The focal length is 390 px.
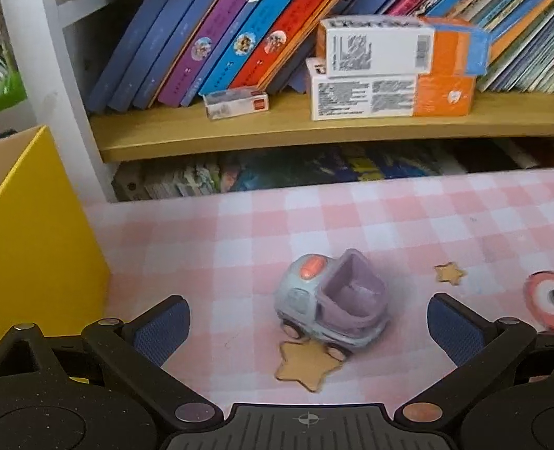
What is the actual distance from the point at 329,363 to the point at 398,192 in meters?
0.16

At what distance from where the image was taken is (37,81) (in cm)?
24.4

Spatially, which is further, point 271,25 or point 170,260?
point 271,25

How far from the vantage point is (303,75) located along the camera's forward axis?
1.118 feet

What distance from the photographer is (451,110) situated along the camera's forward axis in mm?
309

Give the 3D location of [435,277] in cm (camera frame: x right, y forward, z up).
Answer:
(10.2, 23.6, -3.5)

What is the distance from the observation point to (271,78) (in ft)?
1.06

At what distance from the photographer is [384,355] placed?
7.86 inches

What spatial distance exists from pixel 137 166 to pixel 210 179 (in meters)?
0.08

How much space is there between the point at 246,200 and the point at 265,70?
0.13 meters

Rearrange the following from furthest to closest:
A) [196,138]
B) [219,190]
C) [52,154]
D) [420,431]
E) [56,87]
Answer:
[219,190]
[196,138]
[56,87]
[52,154]
[420,431]

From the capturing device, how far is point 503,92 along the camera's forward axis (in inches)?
13.82

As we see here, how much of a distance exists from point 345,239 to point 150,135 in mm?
191

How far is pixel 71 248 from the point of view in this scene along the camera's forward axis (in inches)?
7.93

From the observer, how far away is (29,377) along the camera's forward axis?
2.65 inches

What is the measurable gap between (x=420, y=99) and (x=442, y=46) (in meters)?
0.05

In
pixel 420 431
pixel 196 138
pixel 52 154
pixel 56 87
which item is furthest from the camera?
pixel 196 138

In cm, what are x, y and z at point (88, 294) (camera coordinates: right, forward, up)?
(-11.6, 21.6, -4.4)

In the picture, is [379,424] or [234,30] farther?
[234,30]

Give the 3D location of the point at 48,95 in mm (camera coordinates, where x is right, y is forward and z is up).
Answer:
(-181, 253, 97)

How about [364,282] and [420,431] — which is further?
[364,282]

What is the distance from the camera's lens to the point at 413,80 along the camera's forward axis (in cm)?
29.1

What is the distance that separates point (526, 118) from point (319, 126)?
0.21 metres
